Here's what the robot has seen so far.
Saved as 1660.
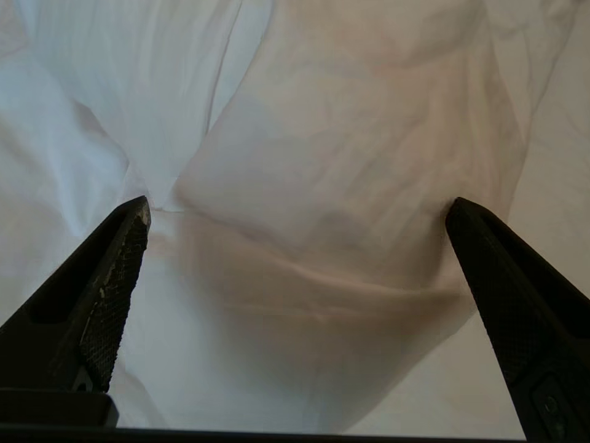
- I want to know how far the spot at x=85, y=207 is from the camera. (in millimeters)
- ~218 mm.
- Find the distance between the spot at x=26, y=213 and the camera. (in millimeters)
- ~218 mm.
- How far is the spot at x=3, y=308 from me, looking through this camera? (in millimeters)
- ~188 mm.
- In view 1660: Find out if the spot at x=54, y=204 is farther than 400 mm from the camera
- Nope.
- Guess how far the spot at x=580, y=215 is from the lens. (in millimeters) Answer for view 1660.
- ~345 mm.
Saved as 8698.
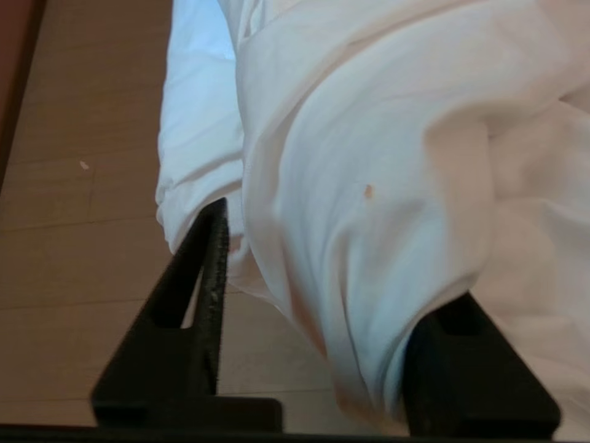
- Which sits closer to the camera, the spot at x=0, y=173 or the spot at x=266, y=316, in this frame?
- The spot at x=266, y=316.
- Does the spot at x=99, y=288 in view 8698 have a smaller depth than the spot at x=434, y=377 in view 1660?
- Nope.
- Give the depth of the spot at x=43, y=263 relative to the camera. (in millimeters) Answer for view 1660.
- ~206 mm.
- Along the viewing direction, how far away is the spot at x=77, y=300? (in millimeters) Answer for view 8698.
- ~850 mm.
